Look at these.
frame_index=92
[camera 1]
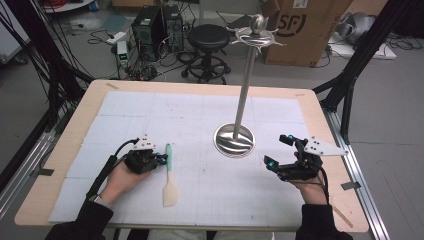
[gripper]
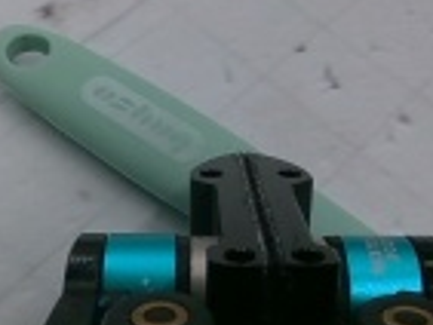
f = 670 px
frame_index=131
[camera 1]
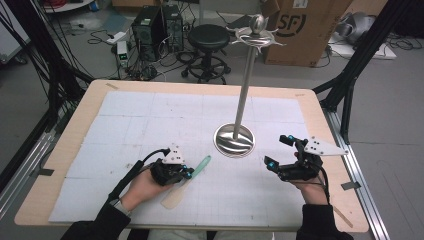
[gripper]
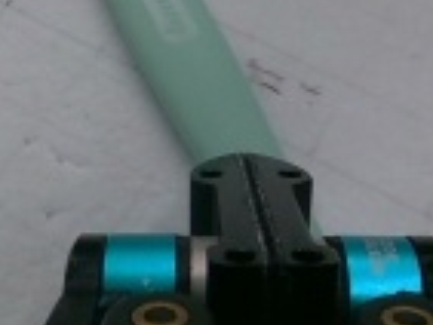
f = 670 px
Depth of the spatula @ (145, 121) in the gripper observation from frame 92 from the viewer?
About 107 mm
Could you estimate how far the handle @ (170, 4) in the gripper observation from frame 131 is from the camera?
About 133 mm
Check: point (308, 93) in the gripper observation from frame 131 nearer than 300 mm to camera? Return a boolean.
True
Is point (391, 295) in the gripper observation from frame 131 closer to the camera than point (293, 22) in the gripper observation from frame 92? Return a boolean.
True
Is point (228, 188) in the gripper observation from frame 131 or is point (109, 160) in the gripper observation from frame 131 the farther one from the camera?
Point (109, 160) in the gripper observation from frame 131
